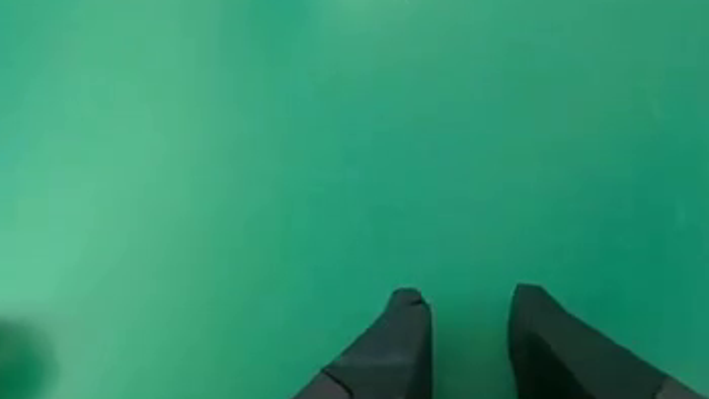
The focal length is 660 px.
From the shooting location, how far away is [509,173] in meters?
0.122

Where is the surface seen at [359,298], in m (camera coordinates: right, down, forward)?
(0.001, 0.017, 0.112)

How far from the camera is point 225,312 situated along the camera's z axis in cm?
11.6

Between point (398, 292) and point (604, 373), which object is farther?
point (398, 292)

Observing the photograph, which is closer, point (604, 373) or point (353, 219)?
point (604, 373)

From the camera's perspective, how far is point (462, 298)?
0.355 feet

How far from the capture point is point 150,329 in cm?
11.7

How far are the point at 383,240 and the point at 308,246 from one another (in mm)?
14

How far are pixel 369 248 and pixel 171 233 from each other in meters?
0.039

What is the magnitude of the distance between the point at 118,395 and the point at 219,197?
41 mm

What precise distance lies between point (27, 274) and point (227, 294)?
42mm

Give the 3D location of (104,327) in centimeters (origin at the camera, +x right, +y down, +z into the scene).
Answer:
(-4.4, 2.3, 12.0)

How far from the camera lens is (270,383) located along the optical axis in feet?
0.352

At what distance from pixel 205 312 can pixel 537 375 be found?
5.9 cm

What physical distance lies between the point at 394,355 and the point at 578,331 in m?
0.026

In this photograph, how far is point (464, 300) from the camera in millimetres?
108

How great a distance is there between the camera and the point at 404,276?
11.3cm

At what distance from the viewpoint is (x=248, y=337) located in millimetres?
113

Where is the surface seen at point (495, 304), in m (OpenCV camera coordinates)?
(0.023, 0.017, 0.106)

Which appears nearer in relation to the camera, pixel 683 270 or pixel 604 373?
pixel 604 373

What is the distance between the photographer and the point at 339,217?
12.3cm
